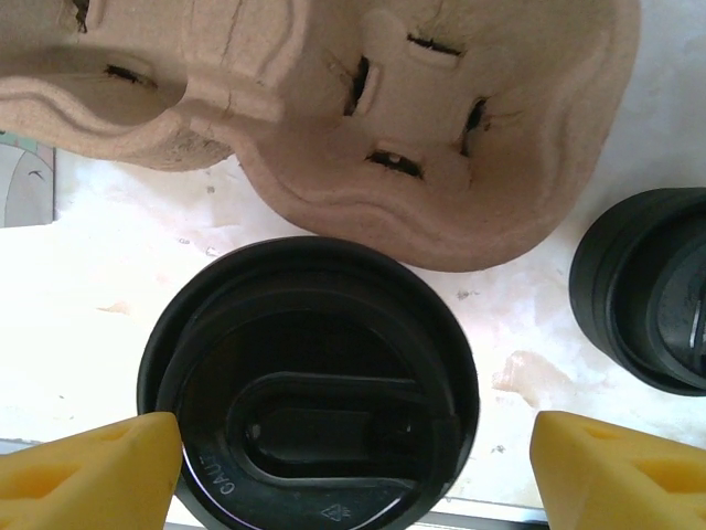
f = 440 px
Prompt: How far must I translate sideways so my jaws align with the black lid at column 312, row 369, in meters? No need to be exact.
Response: It's 0.01 m left.

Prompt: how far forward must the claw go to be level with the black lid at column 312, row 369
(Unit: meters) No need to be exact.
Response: Around 0.01 m to go.

